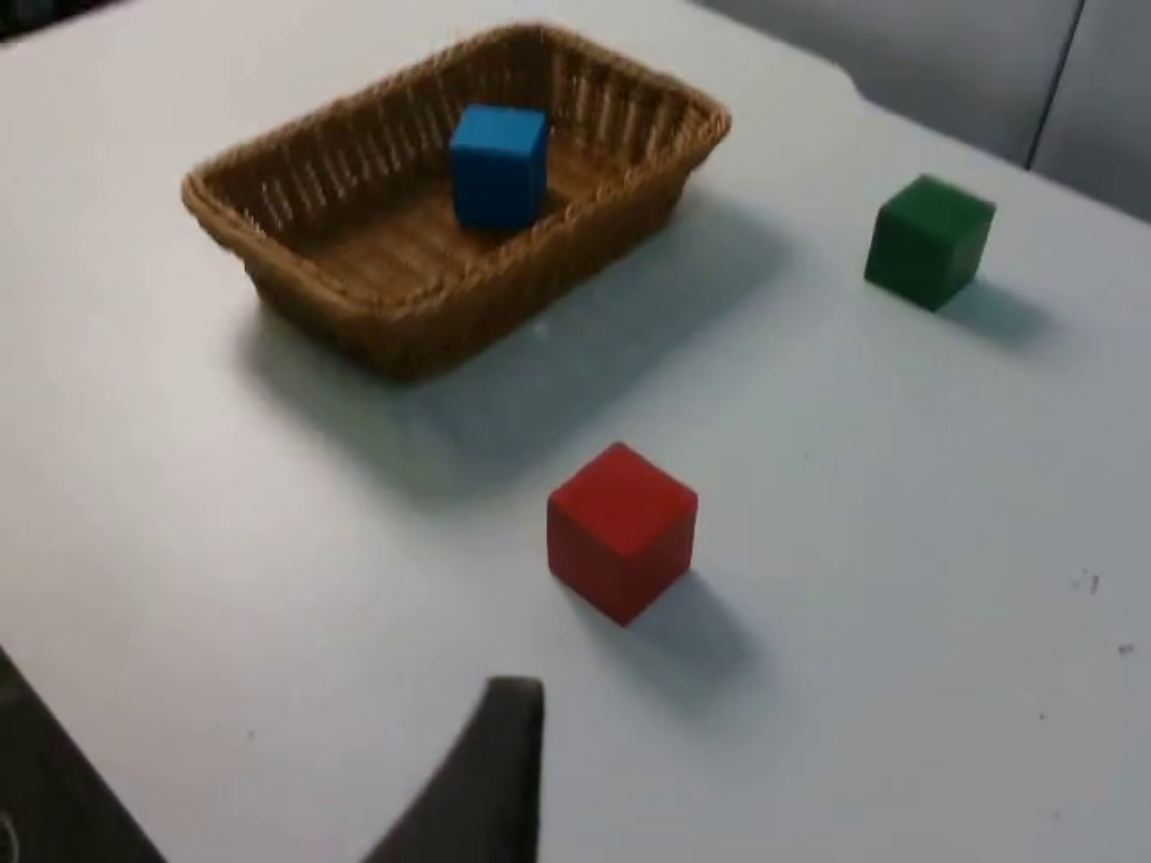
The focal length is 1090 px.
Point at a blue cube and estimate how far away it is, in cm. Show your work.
Pixel: (497, 164)
Endpoints: (495, 230), (499, 106)
Size in pixels = √((499 - 495)² + (230 - 106)²) = 124 px
Actual size ≈ 7.5 cm
Distance from the camera = focal length × actual size / size in pixels = 1090 × 7.5 / 124 = 65.9 cm
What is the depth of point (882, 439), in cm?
58.3
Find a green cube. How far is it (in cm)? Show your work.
Pixel: (928, 240)
Endpoints: (901, 296), (954, 185)
Size in pixels = √((954 - 901)² + (296 - 185)²) = 123 px
Actual size ≈ 7.0 cm
Distance from the camera = focal length × actual size / size in pixels = 1090 × 7.0 / 123 = 62.0 cm
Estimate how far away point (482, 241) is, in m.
0.685
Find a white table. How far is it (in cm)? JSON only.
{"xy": [864, 540], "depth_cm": 53.5}
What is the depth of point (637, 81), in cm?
71.7
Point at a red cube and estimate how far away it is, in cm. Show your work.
Pixel: (621, 531)
Endpoints: (576, 590), (664, 472)
Size in pixels = √((664 - 576)² + (590 - 472)²) = 147 px
Actual size ≈ 6.8 cm
Distance from the camera = focal length × actual size / size in pixels = 1090 × 6.8 / 147 = 50.4 cm
